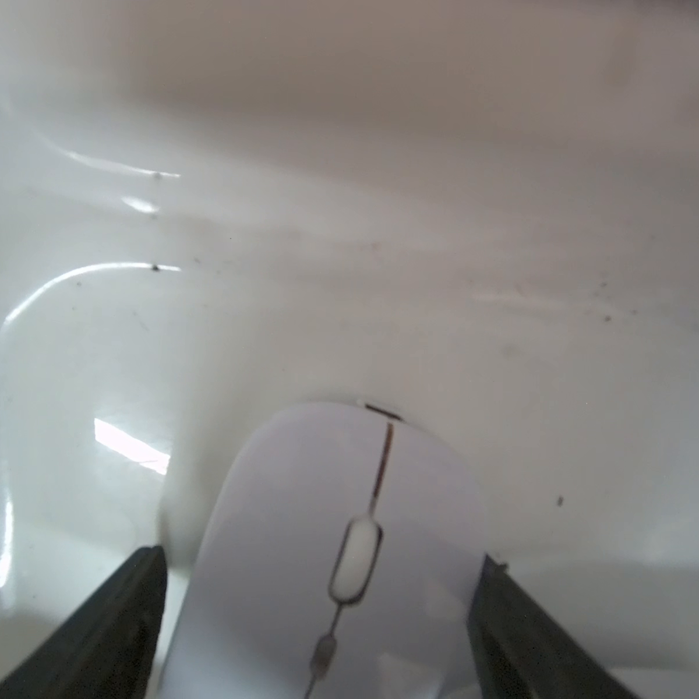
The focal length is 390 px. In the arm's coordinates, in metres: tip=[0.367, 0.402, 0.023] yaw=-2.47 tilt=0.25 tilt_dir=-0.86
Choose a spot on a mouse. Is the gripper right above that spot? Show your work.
Mouse: pixel (309, 472)
Going straight down, the gripper lands at: (315, 567)
Gap right in the picture ≈ -0.001 m
Gap up in the picture ≈ 0.028 m
Picture right, in the arm's axes = (cos(yaw), sin(yaw)) = (cos(-2.47), sin(-2.47)) = (-0.783, -0.622)
Picture up, in the arm's axes = (-sin(yaw), cos(yaw)) = (0.622, -0.783)
Move = gap right · picture right + gap up · picture up = -0.001 · (-0.783, -0.622) + 0.028 · (0.622, -0.783) = (0.018, -0.021) m
Target = tip + move = (0.367, 0.402) + (0.018, -0.021) = (0.385, 0.381) m
Distance to move = √(0.018² + (-0.021)²) = 0.028 m
Lined up (within 0.02 m)? 0.028 ≥ 0.02, so no
